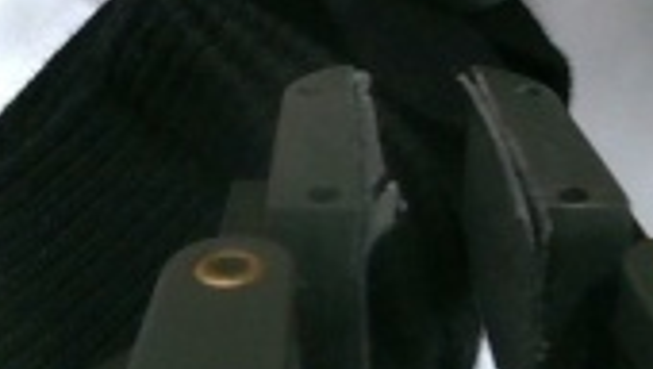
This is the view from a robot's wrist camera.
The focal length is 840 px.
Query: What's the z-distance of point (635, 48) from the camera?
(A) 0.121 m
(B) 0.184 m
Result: (B)
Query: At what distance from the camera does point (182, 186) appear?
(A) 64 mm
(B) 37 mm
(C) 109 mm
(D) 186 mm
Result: (C)
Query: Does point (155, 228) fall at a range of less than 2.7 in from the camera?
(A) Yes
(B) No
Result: (B)
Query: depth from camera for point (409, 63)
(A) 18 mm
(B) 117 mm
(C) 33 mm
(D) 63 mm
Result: (B)
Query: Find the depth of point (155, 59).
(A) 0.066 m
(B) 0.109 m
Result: (B)
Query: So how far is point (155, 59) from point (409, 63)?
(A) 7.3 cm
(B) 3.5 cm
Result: (B)
